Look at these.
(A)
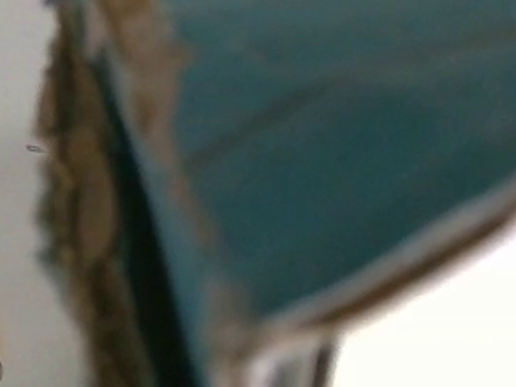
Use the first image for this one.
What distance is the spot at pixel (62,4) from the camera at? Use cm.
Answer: 14.3 cm.
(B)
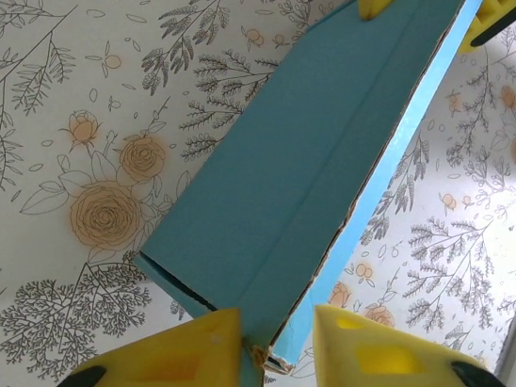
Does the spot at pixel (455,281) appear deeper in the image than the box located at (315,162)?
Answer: Yes.
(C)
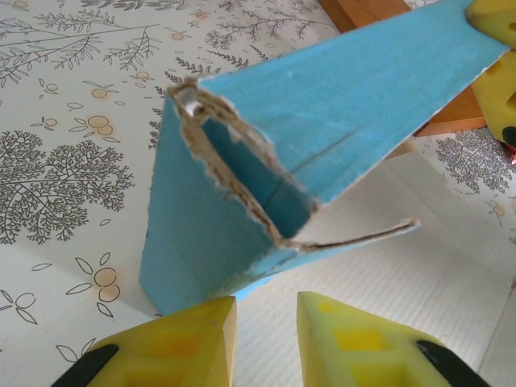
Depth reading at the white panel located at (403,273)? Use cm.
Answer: 20.1 cm.
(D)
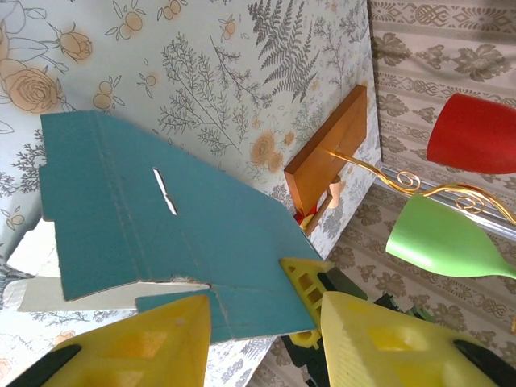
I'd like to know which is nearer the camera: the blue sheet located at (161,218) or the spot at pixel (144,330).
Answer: The spot at pixel (144,330).
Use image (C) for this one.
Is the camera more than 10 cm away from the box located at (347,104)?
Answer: No.
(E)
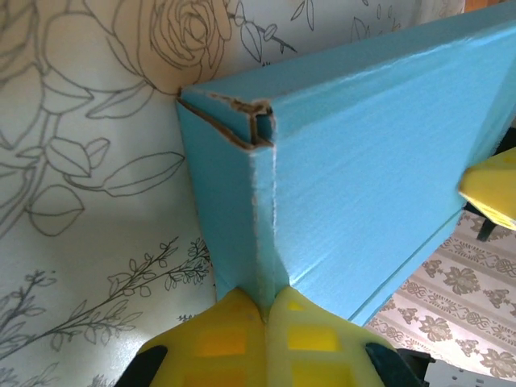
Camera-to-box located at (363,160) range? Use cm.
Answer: 8.9 cm.
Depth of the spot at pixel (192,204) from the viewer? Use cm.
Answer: 8.5 cm.
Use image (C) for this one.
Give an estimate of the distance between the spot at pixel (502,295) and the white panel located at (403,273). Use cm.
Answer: 8.1 cm.
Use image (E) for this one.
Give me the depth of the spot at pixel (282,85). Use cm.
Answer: 6.5 cm.
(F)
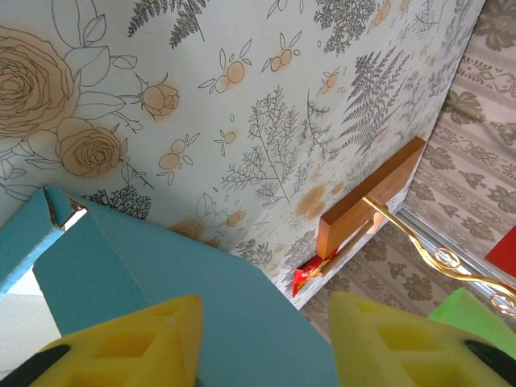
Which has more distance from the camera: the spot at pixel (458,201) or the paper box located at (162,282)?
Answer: The spot at pixel (458,201).
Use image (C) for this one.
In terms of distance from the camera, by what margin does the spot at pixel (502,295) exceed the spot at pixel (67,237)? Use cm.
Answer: 6.5 cm.
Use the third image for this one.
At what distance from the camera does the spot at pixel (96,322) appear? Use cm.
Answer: 13.8 cm.
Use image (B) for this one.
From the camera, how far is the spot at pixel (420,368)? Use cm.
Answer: 6.3 cm.
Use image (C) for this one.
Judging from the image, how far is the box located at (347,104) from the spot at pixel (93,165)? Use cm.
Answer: 16.1 cm.
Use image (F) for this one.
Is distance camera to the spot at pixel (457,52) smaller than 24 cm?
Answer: No.
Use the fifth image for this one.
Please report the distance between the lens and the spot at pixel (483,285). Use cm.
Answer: 67.5 cm.
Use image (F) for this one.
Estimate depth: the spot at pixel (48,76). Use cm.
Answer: 11.3 cm.
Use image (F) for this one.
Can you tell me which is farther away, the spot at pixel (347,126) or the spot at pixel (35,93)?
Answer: The spot at pixel (347,126).
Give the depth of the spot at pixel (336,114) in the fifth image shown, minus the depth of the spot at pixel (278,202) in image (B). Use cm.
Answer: -5.4 cm.
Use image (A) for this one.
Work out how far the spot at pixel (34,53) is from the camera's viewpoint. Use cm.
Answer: 14.2 cm.
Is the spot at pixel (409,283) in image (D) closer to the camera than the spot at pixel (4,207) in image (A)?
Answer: No.
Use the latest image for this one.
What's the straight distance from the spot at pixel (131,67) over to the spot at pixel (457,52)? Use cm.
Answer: 39.4 cm.
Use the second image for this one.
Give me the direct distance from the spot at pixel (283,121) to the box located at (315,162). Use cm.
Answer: 5.3 cm.
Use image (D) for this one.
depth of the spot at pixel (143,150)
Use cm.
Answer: 19.7 cm.
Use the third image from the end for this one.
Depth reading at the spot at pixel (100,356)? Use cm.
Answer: 6.1 cm.
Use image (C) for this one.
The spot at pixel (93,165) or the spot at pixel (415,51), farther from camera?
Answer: The spot at pixel (93,165).
